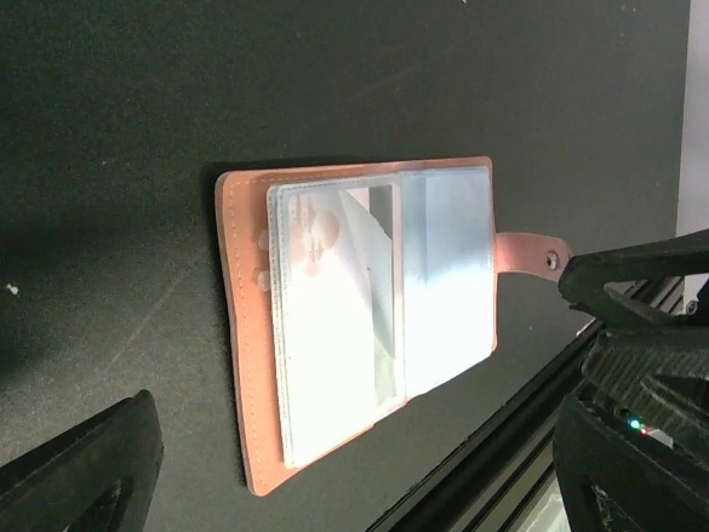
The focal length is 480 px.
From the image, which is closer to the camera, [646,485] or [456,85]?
[646,485]

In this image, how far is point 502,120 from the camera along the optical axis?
0.825 feet

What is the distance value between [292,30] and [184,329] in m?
0.098

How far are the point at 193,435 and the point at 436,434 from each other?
0.135 metres

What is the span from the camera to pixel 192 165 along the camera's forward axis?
130mm

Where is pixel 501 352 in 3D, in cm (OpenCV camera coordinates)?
(8.6, 5.0, 27.9)

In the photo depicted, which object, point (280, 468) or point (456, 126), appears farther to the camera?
point (456, 126)

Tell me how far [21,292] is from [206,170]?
0.055m

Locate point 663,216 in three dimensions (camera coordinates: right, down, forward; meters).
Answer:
(0.356, -0.057, 0.543)

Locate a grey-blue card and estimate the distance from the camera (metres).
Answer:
[447, 279], 0.212 metres

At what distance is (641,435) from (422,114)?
156 mm

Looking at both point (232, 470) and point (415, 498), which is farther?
point (415, 498)

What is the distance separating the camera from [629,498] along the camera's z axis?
0.069 m

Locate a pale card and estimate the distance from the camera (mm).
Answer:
[336,318], 164 mm

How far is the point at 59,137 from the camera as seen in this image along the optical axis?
0.107 meters

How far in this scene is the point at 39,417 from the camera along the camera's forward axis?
0.110 meters

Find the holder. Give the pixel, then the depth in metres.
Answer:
(244, 330), 0.143 metres

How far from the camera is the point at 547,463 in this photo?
346 millimetres

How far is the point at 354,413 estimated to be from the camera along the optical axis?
0.178 metres

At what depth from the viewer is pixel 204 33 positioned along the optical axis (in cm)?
12.9
